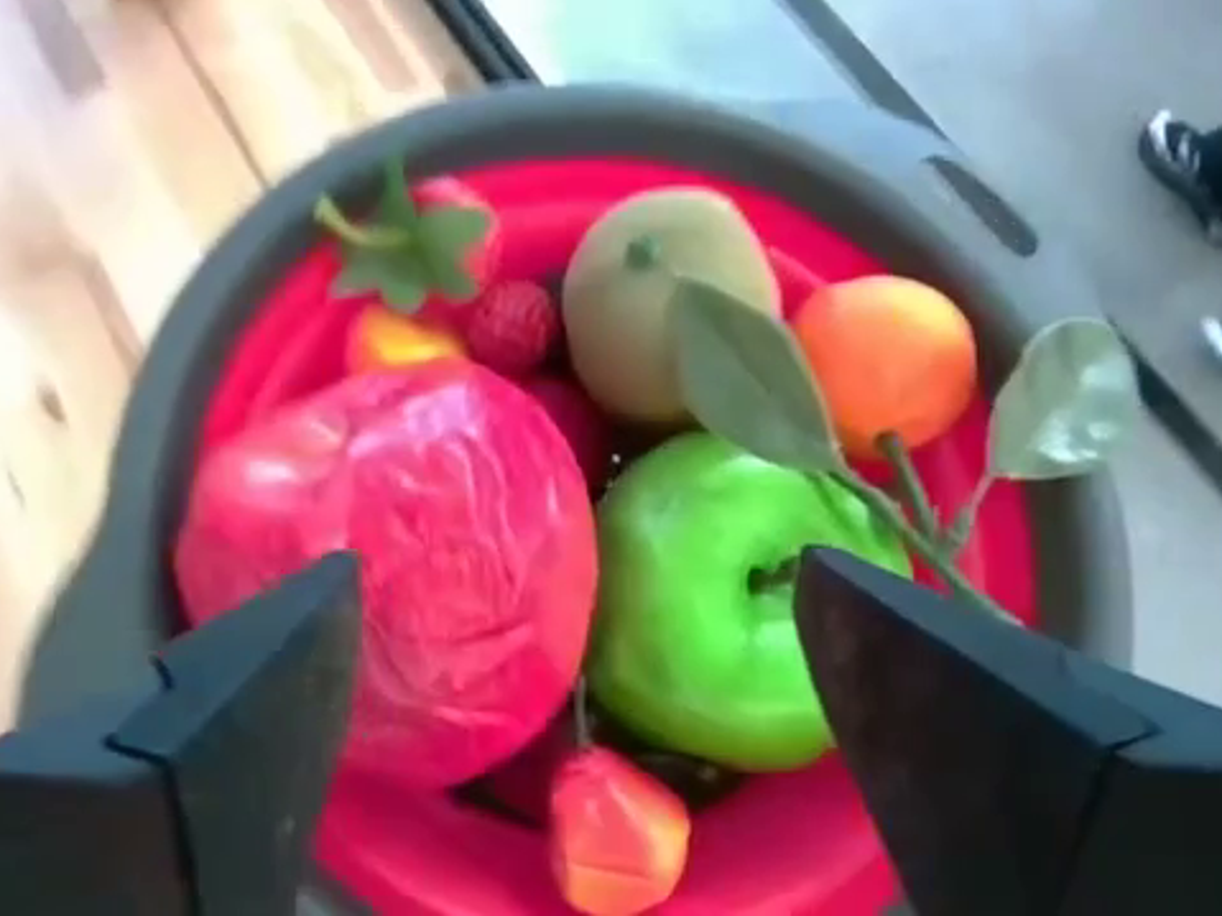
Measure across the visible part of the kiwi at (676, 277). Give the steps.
True size ≈ 5.0 cm
Edges: (584, 383), (735, 211)
Apparent size = √((735 - 584)² + (383 - 211)²) = 229 px
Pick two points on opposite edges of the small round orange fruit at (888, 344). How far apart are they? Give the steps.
True size ≈ 3.9 cm
Edges: (861, 278), (929, 440)
Apparent size = √((929 - 861)² + (440 - 278)²) = 176 px
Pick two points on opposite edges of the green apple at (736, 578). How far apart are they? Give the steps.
True size ≈ 6.3 cm
Edges: (660, 746), (786, 470)
Apparent size = √((786 - 660)² + (746 - 470)²) = 303 px
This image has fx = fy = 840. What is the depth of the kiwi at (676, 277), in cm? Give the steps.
Distance from the camera = focal length · true size / apparent size = 840 · 5.0 / 229 = 18.3 cm
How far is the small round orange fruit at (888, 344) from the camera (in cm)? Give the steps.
Distance from the camera = focal length · true size / apparent size = 840 · 3.9 / 176 = 18.6 cm
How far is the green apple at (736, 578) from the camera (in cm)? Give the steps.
Distance from the camera = focal length · true size / apparent size = 840 · 6.3 / 303 = 17.5 cm
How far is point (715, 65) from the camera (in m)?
1.60
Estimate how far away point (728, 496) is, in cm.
17.0
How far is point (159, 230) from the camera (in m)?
0.42
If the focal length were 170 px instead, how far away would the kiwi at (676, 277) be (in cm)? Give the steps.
Distance from the camera = focal length · true size / apparent size = 170 · 5.0 / 229 = 3.7 cm
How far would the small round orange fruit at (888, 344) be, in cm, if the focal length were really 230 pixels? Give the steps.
Distance from the camera = focal length · true size / apparent size = 230 · 3.9 / 176 = 5.1 cm
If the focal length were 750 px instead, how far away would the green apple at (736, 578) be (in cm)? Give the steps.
Distance from the camera = focal length · true size / apparent size = 750 · 6.3 / 303 = 15.6 cm
